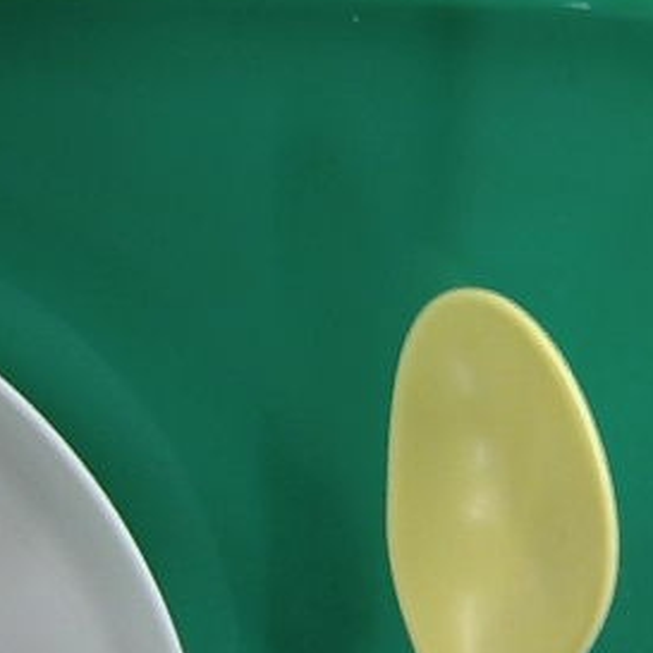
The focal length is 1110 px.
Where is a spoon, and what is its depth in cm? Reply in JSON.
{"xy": [503, 513], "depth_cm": 15.3}
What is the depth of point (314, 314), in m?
0.19
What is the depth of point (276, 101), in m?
0.18
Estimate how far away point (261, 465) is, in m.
0.19
